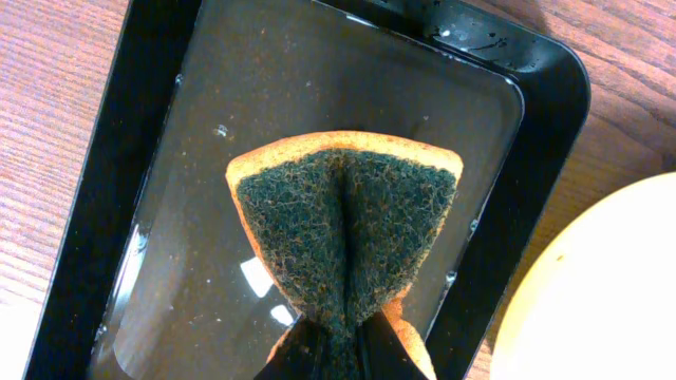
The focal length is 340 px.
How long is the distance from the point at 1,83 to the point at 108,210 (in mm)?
94

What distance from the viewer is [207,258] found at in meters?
0.19

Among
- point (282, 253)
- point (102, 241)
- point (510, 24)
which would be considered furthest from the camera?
point (102, 241)

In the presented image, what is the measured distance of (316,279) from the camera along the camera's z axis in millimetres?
78

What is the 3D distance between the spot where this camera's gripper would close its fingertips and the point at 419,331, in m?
0.12

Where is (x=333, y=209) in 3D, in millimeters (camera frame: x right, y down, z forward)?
(-2, 4, 81)

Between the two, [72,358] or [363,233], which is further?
[72,358]

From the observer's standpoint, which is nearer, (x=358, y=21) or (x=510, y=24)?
(x=510, y=24)

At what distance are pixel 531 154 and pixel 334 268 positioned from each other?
128 mm

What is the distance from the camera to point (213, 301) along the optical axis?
18.9 cm

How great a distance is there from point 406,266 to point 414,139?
4.34 inches

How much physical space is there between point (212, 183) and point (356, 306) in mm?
129

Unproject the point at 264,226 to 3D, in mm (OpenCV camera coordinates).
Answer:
(-17, 8, 78)

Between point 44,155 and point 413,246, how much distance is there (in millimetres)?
203

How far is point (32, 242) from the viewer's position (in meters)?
0.19

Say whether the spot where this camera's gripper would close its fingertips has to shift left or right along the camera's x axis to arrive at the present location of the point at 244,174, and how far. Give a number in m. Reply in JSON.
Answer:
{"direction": "left", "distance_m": 0.021}

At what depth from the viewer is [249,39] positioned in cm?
17.0

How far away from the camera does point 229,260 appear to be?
18.6 centimetres

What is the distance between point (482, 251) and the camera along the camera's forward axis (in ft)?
0.57

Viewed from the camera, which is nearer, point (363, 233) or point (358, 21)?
point (363, 233)

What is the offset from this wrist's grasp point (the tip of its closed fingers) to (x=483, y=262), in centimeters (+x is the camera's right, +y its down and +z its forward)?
(7.2, 0.2, 7.6)

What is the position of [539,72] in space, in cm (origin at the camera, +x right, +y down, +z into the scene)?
(8.9, -5.3, 15.3)

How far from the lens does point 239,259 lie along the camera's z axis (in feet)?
0.61

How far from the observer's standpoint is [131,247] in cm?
18.4

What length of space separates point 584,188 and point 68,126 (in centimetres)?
27.8

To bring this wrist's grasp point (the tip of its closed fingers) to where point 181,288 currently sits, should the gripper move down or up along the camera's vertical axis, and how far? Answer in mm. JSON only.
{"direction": "down", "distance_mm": 20}

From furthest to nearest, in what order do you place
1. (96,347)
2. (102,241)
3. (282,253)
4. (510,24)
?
(96,347), (102,241), (510,24), (282,253)
